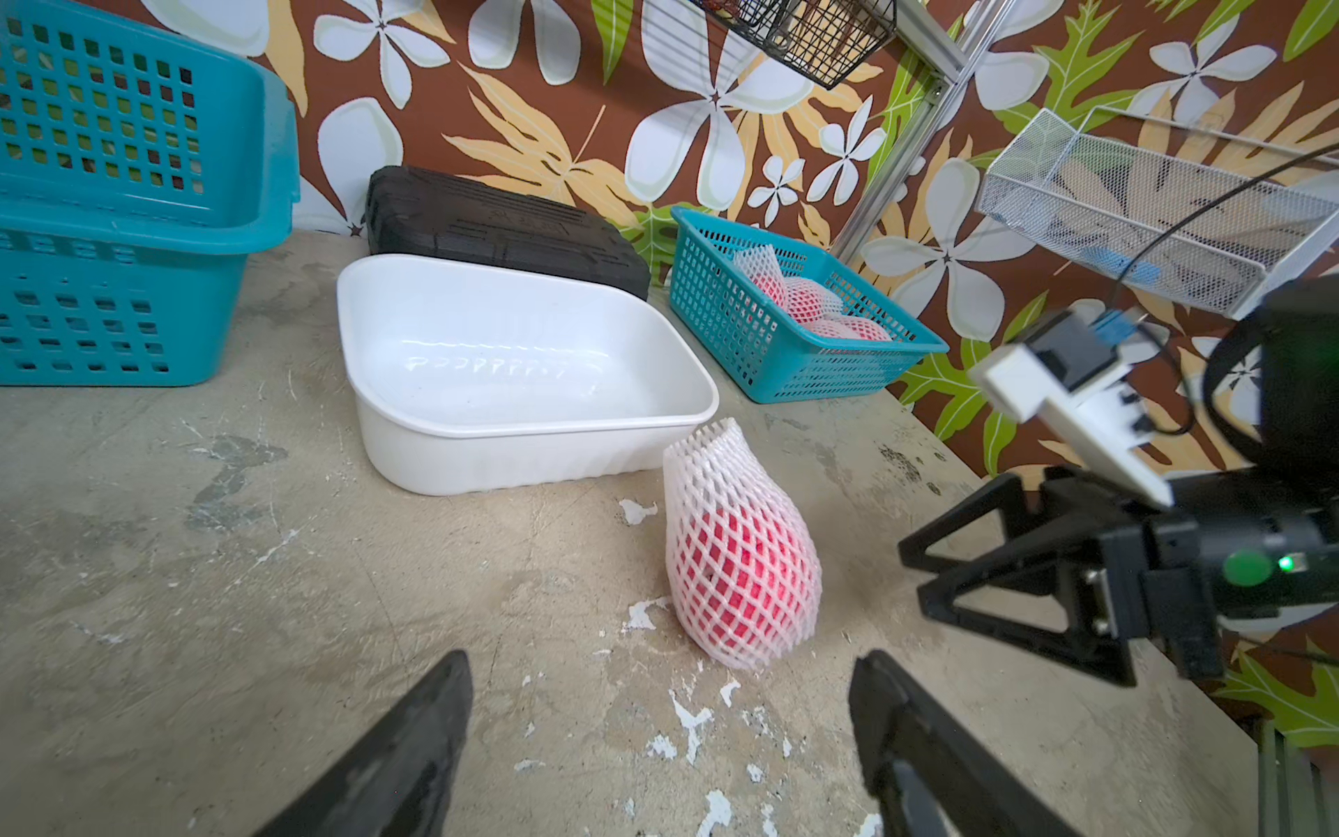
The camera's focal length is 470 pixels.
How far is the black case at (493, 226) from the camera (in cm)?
41.5
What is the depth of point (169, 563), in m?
0.198
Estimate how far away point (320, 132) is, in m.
0.402
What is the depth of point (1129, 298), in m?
0.562
